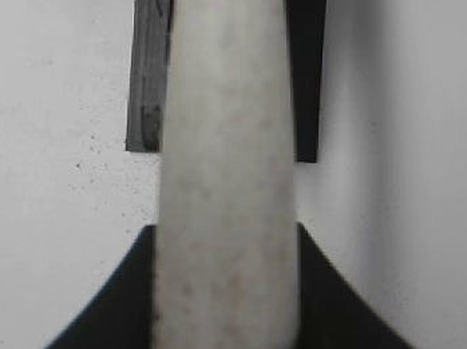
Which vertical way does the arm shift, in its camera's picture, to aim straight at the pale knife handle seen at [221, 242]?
up

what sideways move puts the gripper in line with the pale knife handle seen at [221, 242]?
1 mm left

